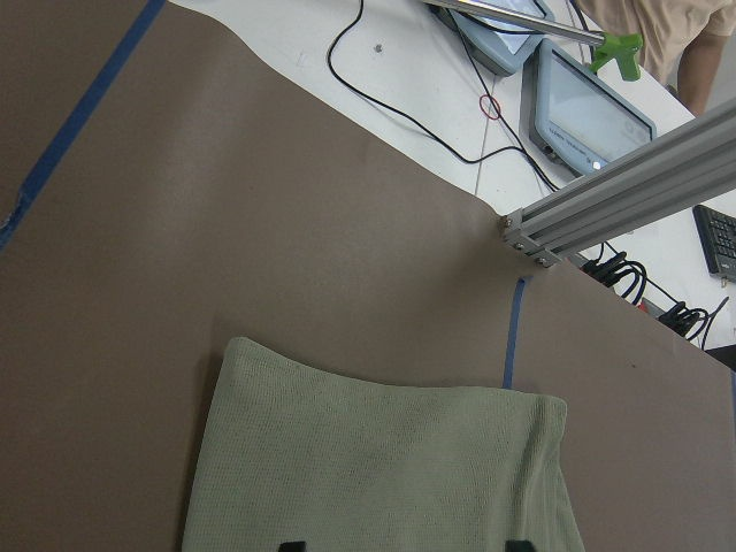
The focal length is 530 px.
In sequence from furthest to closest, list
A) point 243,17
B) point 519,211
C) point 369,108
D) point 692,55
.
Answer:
1. point 692,55
2. point 369,108
3. point 243,17
4. point 519,211

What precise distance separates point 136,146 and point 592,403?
0.48 metres

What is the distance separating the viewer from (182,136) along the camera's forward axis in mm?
387

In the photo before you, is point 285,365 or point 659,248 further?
point 659,248

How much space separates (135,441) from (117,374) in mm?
40

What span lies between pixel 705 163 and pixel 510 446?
27.2cm

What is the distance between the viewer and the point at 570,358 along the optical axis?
1.792 feet

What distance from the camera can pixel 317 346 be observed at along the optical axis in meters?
0.39

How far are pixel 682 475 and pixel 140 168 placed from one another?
24.49 inches

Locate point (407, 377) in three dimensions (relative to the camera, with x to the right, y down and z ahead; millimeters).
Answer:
(31, 79, 428)

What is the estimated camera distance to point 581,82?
0.90 m

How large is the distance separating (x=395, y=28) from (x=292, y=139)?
0.38 meters

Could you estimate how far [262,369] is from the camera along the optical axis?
0.36m

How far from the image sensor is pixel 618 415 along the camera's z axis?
1.835ft

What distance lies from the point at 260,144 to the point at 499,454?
324 millimetres

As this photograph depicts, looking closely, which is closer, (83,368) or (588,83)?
(83,368)

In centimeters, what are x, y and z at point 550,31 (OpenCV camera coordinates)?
(27.3, -37.3, 80.4)

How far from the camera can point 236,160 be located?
1.327ft

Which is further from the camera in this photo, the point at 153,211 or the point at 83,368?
the point at 153,211

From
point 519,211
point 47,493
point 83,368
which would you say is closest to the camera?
point 47,493

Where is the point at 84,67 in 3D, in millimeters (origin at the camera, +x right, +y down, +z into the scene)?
(-193, -144, 363)

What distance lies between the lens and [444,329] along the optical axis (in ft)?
1.52

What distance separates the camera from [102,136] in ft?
1.17
